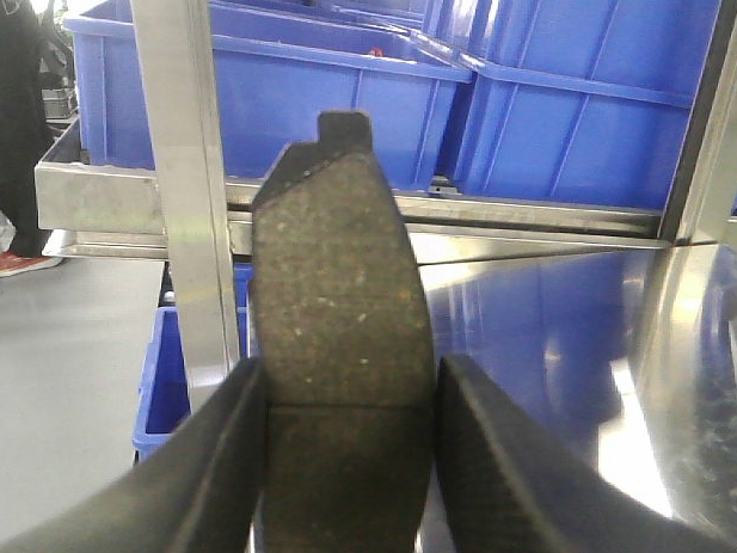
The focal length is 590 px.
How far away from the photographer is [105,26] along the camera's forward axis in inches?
23.21

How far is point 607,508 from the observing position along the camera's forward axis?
0.07 meters

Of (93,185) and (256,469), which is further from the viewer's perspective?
(93,185)

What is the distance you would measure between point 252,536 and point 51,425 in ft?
5.51

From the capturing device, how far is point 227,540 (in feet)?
0.27

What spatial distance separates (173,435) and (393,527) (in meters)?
0.05

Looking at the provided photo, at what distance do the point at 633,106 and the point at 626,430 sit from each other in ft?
1.55

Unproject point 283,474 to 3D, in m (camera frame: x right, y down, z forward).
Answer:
(-0.017, 0.039, 0.117)

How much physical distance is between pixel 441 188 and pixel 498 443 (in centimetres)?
75.0

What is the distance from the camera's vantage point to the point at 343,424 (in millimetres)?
114

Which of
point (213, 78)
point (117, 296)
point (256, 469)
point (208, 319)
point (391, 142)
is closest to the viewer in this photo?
point (256, 469)

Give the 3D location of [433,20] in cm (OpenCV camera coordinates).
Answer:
(10.2, -40.5, 91.9)

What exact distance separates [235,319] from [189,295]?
6.0 centimetres

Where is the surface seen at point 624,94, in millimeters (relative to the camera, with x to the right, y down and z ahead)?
(319, -227, 736)

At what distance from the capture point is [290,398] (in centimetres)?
11.3

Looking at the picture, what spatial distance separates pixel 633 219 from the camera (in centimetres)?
79.6

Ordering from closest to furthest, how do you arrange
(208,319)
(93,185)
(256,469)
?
(256,469) → (93,185) → (208,319)

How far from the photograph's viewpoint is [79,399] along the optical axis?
163.8 centimetres

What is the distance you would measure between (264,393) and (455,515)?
0.04m

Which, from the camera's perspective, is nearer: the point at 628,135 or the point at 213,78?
the point at 213,78

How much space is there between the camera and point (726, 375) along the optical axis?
1.734 ft

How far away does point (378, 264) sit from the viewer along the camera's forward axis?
111 millimetres

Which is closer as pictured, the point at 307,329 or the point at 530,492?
the point at 530,492
